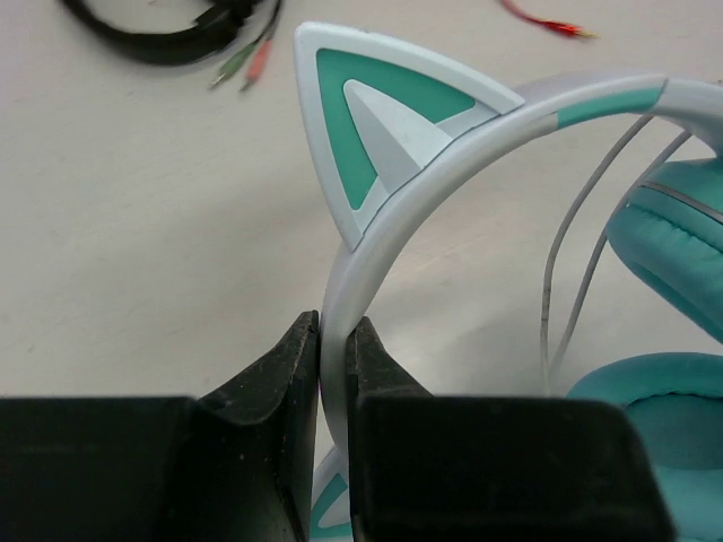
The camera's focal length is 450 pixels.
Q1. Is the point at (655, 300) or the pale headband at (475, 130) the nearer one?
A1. the pale headband at (475, 130)

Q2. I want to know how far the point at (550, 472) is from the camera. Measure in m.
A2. approx. 0.032 m

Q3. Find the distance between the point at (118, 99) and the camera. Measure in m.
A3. approx. 0.330 m

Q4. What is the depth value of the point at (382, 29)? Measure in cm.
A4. approx. 33.7 cm

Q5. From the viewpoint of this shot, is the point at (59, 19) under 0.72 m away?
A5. yep

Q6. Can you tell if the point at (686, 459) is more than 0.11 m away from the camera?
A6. yep

